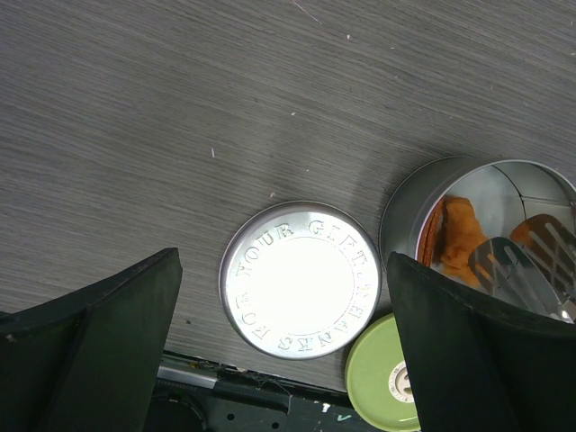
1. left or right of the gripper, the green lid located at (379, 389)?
Right.
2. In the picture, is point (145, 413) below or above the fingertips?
Below.
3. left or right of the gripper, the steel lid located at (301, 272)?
Right.
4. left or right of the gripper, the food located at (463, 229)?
Right.
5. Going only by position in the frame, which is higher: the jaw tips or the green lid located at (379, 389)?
The jaw tips.
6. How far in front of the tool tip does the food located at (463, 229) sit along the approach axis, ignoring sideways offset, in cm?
Roughly 8.3 centimeters.
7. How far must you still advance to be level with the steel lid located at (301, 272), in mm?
Roughly 62 millimeters.
